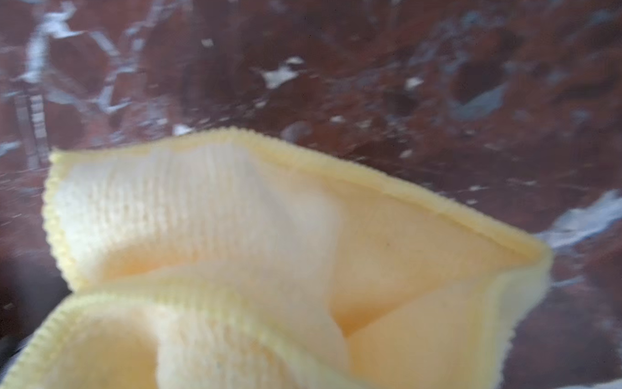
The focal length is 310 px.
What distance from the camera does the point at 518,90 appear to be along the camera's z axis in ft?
0.430

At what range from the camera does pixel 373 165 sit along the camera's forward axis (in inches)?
5.47

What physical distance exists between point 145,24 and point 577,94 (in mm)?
168

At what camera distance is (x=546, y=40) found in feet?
0.417

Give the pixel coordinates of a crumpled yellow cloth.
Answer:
[252, 275]

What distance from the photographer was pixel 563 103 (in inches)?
5.20

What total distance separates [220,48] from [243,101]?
0.073 ft

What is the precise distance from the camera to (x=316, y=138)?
0.137 metres

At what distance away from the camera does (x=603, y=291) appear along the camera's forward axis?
14.9cm

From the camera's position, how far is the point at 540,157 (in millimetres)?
137

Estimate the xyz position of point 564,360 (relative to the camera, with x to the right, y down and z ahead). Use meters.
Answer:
(0.112, 0.071, 0.158)

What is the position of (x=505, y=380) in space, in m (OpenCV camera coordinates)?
(0.092, 0.084, 0.162)

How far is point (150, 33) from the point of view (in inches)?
5.05

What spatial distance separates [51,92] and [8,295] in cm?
13.6

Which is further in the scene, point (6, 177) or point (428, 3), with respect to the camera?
point (6, 177)

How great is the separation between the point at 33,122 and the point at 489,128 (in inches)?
8.34

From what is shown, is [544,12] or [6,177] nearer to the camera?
[544,12]
